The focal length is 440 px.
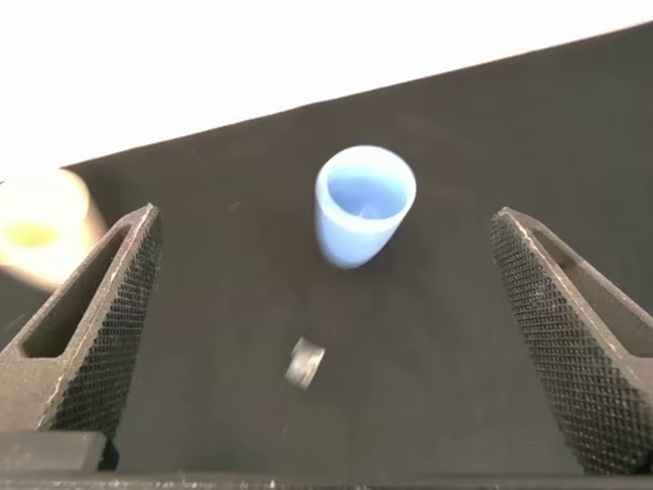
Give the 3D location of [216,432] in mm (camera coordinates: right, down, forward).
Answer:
(-92, 156, 359)

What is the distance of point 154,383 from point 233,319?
0.289 feet

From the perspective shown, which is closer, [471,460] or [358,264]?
[471,460]

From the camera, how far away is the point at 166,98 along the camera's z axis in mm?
480

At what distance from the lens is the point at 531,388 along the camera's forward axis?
39.7 centimetres

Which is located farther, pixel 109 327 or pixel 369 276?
pixel 369 276

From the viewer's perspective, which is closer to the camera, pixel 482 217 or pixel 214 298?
pixel 214 298

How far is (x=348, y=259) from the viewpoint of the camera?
1.349 ft

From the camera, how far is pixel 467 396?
0.388 metres

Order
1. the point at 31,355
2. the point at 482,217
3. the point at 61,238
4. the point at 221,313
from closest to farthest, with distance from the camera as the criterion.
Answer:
the point at 31,355, the point at 61,238, the point at 221,313, the point at 482,217

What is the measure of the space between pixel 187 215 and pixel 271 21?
0.225m

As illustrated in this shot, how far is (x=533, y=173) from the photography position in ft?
1.689

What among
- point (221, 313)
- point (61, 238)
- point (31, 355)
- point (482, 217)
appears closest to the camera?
point (31, 355)

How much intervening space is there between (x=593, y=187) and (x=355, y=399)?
0.358 m

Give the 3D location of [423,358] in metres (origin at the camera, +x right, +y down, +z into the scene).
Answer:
(0.085, 0.101, 0.400)

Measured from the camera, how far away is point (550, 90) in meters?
0.586

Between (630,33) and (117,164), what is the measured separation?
2.350 ft

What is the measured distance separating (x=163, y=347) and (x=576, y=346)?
365 mm

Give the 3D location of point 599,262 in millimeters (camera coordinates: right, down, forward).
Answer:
(271, 17, 463)

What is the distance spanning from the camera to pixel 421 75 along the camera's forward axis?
58.6 cm

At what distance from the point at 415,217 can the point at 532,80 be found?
0.917 ft

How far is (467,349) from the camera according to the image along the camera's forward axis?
40.8 centimetres

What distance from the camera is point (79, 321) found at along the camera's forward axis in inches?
3.36
